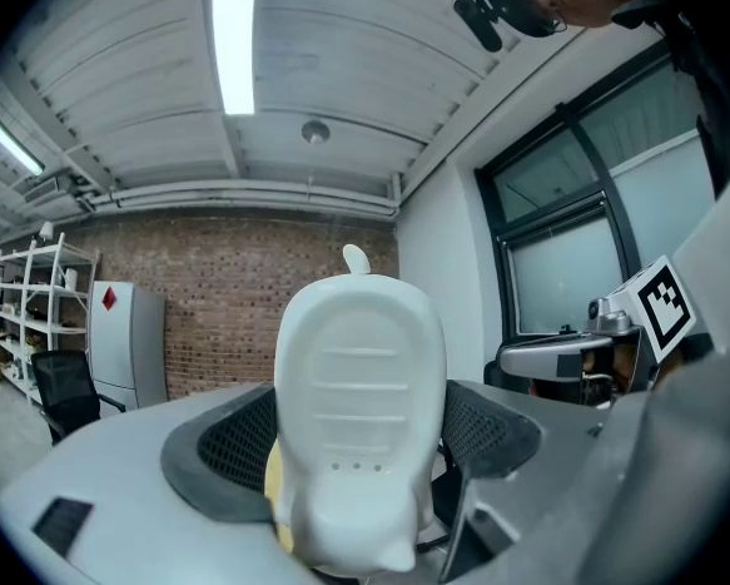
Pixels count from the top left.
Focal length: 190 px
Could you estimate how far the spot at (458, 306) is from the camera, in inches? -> 55.0
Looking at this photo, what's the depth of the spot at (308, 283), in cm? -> 188.4
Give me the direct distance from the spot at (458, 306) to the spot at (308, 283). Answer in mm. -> 1412
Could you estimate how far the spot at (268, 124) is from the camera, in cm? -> 114.3
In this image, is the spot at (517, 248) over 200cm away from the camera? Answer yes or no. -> No.
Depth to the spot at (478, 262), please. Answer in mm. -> 1246
